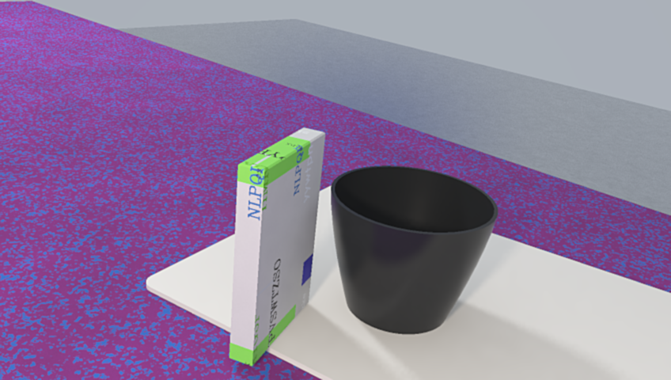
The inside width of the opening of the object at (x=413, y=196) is 8.7 cm.
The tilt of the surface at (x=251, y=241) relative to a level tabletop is 90 degrees.
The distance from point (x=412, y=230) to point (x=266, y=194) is 7.6 cm.
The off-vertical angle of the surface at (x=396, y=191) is 10 degrees.
